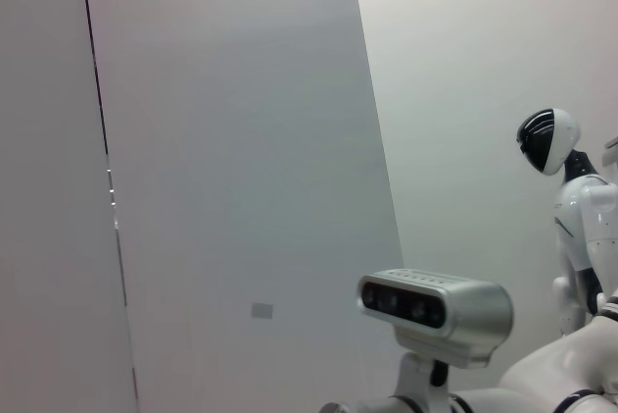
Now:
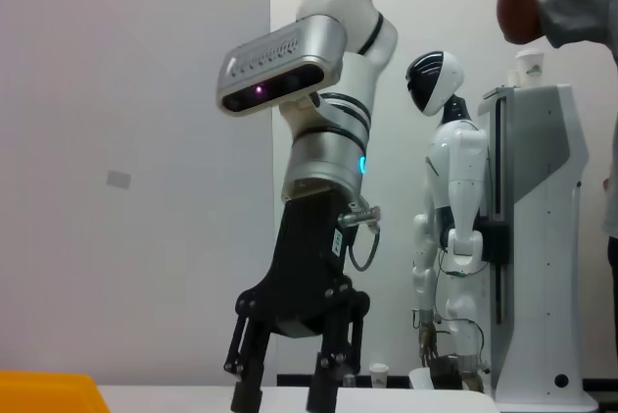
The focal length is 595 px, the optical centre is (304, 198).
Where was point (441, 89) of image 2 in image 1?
[558, 147]
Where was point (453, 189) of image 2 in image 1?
[593, 250]
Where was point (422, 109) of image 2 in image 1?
[541, 169]
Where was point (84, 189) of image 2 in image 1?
[233, 324]
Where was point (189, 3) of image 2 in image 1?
[305, 138]
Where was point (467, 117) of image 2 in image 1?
[593, 171]
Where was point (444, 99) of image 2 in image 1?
[563, 156]
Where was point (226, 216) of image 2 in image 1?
[367, 334]
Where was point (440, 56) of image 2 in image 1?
[550, 114]
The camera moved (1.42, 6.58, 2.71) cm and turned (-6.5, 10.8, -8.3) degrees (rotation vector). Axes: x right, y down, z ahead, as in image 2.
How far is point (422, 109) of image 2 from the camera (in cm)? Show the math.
Match in image 1: (541, 169)
Lens distortion: small
Without the rotation = (541, 169) rotated by (6.5, -10.8, 8.3) degrees = (427, 129)
Parallax in y = 129 - 109 = 20 px
Pixels from centre = 129 - 198 = -69 px
Depth = (focal length * move down - pixels from centre * move ahead) / parallax = (595 * 6.58 - (-69) * 2.71) / 20 = (3915.1 - (-186.99)) / 20 = 4102.09 / 20 = 205.1 cm
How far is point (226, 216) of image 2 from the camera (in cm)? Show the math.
Match in image 1: (367, 334)
Lens distortion: small
Without the rotation = (367, 334) rotated by (6.5, -10.8, 8.3) degrees = (240, 264)
Parallax in y = 264 - 216 = 48 px
Pixels from centre = 264 - 198 = 66 px
Depth = (focal length * move down - pixels from centre * move ahead) / parallax = (595 * 6.58 - 66 * 2.71) / 48 = (3915.1 - 178.86) / 48 = 3736.24 / 48 = 77.8 cm
